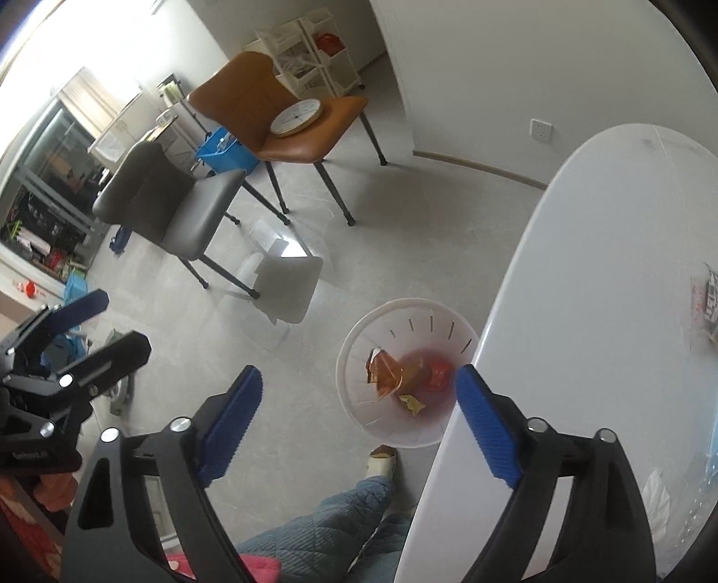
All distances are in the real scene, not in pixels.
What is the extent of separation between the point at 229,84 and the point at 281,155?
0.466 meters

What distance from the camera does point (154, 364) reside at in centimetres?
142.7

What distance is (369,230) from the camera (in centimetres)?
125.1

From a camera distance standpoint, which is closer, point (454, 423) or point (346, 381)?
point (454, 423)

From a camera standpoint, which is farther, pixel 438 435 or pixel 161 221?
pixel 161 221

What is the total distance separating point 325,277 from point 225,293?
0.622 m

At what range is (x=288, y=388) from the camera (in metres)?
1.089

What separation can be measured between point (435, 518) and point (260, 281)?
134.1 cm

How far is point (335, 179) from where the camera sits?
4.780 ft

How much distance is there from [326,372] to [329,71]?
2.004m

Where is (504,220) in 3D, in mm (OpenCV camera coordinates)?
(637, -324, 1054)

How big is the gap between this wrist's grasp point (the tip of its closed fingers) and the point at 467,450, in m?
0.132

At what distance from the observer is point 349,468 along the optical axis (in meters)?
0.883

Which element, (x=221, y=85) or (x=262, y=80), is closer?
(x=221, y=85)

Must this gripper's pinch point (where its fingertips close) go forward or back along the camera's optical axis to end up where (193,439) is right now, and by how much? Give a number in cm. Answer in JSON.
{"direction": "back", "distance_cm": 6.1}

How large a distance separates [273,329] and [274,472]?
65.0 centimetres

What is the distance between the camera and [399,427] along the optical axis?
1.573 ft

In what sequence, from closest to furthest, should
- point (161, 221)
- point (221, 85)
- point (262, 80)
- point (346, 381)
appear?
point (346, 381) → point (221, 85) → point (262, 80) → point (161, 221)

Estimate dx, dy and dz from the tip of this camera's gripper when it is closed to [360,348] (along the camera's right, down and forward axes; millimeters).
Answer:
(3, 67, 395)

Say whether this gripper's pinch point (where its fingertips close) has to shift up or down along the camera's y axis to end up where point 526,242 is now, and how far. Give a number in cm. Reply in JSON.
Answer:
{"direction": "up", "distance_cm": 8.7}

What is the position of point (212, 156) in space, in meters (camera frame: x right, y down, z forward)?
(-1.051, -0.999, 1.620)

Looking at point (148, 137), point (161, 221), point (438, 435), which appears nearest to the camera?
point (438, 435)

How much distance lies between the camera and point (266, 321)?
1251mm

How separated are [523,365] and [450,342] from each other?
366 millimetres

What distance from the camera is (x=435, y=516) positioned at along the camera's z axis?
165mm

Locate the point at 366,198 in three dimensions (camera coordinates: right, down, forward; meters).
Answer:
(0.042, -0.483, 1.332)

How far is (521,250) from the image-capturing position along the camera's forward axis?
0.749 feet
